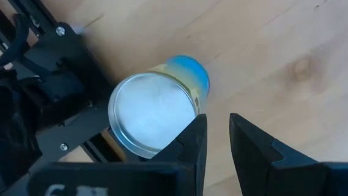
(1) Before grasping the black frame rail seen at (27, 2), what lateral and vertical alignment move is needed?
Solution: left: 8.2 inches, up: 2.8 inches
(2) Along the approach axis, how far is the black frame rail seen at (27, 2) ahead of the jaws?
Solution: roughly 5.9 inches
